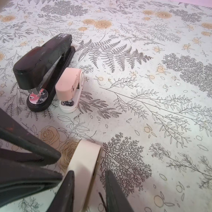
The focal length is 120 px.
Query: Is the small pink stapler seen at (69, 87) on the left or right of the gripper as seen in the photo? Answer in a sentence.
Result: Compared with the jaws, the small pink stapler seen at (69, 87) is off to the left.
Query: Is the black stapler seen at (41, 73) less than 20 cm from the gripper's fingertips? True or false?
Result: true
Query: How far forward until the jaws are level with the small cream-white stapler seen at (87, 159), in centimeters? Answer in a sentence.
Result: Projected onto the approach axis, the distance from the fingertips to the small cream-white stapler seen at (87, 159) comes to 2.1 cm.
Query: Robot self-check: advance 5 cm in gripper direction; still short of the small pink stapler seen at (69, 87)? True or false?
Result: true
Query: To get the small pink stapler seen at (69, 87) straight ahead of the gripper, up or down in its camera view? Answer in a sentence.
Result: Going by the hand-eye camera, the hand must shift toward the small pink stapler seen at (69, 87) up.
